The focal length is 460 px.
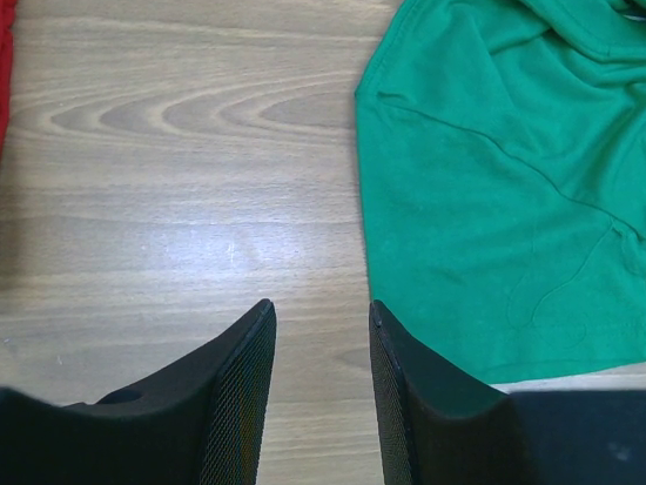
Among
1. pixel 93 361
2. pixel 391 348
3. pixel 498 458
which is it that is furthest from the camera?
pixel 93 361

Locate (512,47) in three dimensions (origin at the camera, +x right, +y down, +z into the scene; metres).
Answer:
(0.116, -0.120, 0.279)

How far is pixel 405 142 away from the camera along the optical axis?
273 millimetres

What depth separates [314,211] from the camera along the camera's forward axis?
27.1cm

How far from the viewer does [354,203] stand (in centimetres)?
27.2

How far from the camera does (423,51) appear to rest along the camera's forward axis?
275 millimetres

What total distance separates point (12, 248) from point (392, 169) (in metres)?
0.221

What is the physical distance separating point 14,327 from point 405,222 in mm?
229

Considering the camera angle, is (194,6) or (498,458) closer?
(498,458)

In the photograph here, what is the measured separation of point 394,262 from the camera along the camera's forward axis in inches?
10.59

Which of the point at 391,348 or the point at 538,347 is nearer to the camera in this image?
the point at 391,348

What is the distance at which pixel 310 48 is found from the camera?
0.278 meters

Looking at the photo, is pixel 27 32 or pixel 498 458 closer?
pixel 498 458

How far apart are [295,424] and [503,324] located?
0.135 metres

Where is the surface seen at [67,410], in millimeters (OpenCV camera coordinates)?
(-22, 15, 40)

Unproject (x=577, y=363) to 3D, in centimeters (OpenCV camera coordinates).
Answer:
(15.3, 7.3, 26.7)

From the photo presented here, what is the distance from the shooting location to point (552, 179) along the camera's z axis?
0.273 m

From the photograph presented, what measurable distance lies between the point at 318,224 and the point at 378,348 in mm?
164

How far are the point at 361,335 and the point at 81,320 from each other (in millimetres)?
159

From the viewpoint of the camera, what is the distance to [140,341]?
0.261m

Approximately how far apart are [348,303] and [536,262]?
0.380 feet

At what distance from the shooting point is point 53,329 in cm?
26.0

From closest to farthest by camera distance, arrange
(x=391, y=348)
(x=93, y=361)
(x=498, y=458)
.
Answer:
1. (x=498, y=458)
2. (x=391, y=348)
3. (x=93, y=361)
